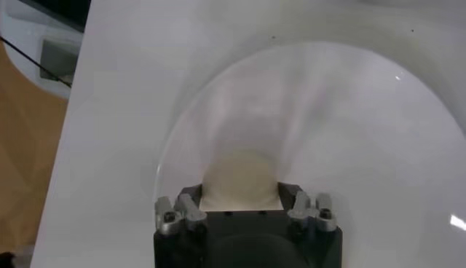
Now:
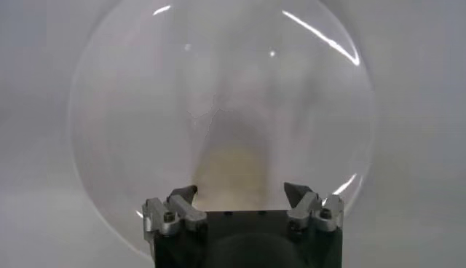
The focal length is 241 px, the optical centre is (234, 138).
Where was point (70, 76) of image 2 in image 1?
[157, 126]
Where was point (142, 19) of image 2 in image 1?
[246, 85]
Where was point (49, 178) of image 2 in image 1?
[120, 226]
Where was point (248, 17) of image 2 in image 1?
[356, 99]
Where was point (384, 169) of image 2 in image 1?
out of view
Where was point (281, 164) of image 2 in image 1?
[357, 258]
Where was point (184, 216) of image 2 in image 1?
on the gripper
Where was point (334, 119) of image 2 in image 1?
[425, 222]
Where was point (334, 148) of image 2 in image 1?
[418, 253]
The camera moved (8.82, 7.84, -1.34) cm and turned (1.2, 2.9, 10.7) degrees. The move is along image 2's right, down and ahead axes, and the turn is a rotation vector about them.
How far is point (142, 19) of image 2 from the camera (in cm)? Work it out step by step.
Same point in image 1: (246, 85)
Lens distortion: small
Corrected for the turn = (246, 85) rotated by (-1.2, -2.9, -10.7) degrees = (224, 90)
Parallax in x = 224 - 142 = 82 px
Pixels from centre = 224 - 234 = -10 px
Depth = (focal length · move right - pixels from centre · move ahead) / parallax = (241 · 8.82 - (-10) · (-1.34)) / 82 = (2125.62 - 13.4) / 82 = 2112.22 / 82 = 25.8 cm
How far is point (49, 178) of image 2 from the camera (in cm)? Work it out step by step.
Same point in image 1: (120, 226)
Lens distortion: small
Corrected for the turn = (120, 226) rotated by (-1.2, -2.9, -10.7) degrees = (123, 255)
Parallax in y = 255 - 178 = 77 px
Pixels from centre = 255 - 138 = 117 px
Depth = (focal length · move down - pixels from centre · move ahead) / parallax = (241 · 7.84 - 117 · (-1.34)) / 77 = (1889.44 - (-156.78)) / 77 = 2046.22 / 77 = 26.6 cm
